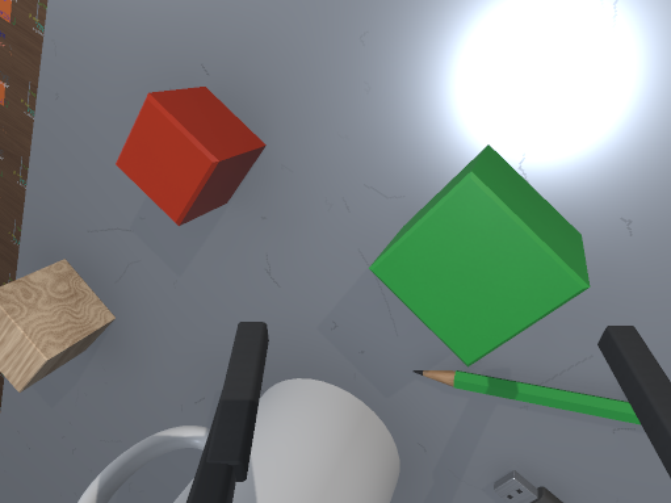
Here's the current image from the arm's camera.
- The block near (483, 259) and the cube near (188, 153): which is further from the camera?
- the cube
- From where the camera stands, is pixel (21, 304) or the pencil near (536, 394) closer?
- the pencil near (536, 394)
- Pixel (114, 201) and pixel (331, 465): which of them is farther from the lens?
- pixel (114, 201)
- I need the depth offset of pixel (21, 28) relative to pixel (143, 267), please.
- 98.2 cm
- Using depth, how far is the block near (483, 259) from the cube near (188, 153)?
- 9.9 cm
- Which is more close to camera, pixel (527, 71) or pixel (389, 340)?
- pixel (527, 71)
